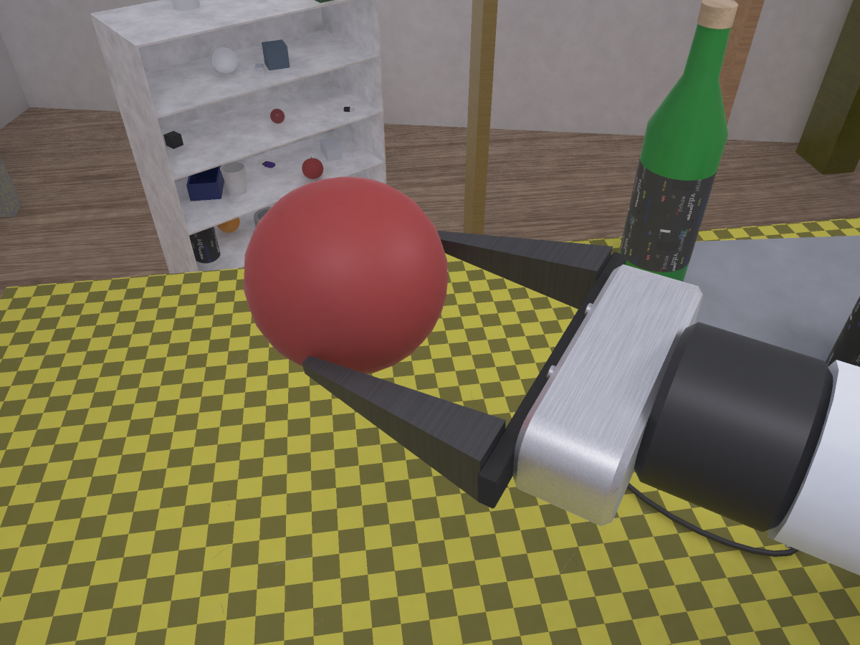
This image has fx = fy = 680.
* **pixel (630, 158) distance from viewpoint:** 3.0 m
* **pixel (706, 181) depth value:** 0.7 m
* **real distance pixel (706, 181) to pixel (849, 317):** 0.2 m
